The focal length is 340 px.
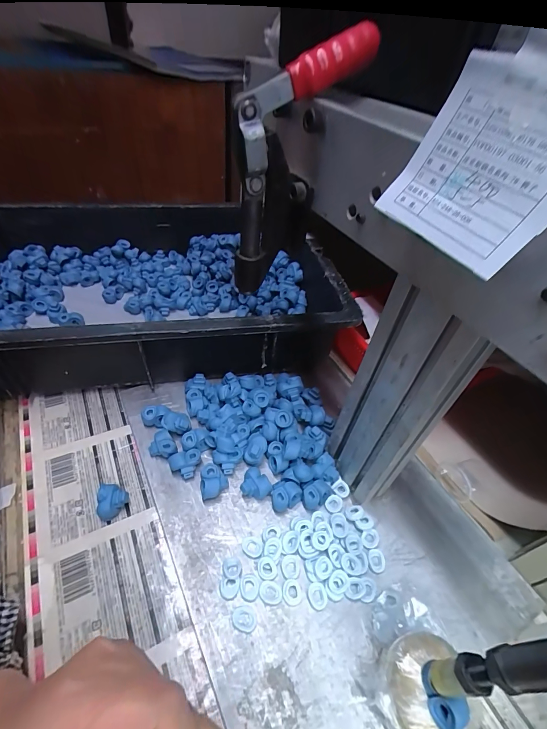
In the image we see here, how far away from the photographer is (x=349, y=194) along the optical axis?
203 mm

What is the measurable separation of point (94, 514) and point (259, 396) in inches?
6.98

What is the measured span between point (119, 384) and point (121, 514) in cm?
13.9

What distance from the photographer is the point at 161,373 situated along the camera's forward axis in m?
0.381

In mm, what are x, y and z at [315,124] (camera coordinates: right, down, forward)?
(25, -144, 206)

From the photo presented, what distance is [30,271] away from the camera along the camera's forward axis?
0.482 m

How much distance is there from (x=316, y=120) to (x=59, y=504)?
13.87 inches

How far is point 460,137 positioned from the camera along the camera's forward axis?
0.473 feet

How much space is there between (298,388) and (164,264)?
0.330 m

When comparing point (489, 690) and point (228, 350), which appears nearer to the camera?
point (489, 690)

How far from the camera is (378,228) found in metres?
0.193

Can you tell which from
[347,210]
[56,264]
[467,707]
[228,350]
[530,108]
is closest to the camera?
[530,108]

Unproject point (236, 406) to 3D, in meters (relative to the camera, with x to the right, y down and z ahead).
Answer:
(-0.037, 0.043, 0.350)

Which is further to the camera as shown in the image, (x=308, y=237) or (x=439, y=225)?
(x=308, y=237)

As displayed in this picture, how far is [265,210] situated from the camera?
248 mm

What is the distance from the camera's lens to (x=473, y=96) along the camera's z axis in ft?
0.454

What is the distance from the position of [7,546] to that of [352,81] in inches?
16.71

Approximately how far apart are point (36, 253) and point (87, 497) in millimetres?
391

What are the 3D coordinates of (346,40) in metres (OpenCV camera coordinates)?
(0.042, -0.184, 0.195)

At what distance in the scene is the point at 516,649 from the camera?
0.842 feet

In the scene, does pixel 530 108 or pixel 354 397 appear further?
pixel 354 397

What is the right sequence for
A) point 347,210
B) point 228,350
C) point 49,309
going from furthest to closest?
point 49,309 > point 228,350 > point 347,210

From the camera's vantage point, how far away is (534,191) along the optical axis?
12.4cm
